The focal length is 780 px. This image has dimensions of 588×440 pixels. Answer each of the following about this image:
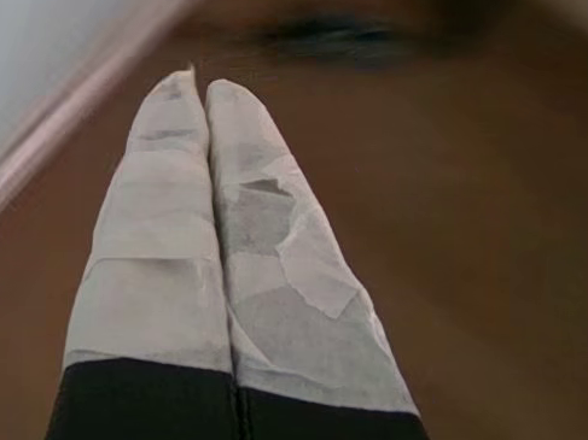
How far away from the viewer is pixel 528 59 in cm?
166.8

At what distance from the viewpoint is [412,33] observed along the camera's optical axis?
1565 mm

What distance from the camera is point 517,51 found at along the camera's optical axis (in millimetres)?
1663

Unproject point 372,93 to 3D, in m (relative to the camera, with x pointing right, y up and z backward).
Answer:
(0.137, 0.234, -1.472)

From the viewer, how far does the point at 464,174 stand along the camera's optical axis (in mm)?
1428

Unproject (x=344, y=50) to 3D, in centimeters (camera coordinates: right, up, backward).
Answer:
(9.3, 33.1, -153.9)

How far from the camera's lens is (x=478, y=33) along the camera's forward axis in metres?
1.639

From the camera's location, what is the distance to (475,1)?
1.651m

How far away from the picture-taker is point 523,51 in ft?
5.481

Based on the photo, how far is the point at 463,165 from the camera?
143.7 centimetres

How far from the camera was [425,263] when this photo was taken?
1280mm
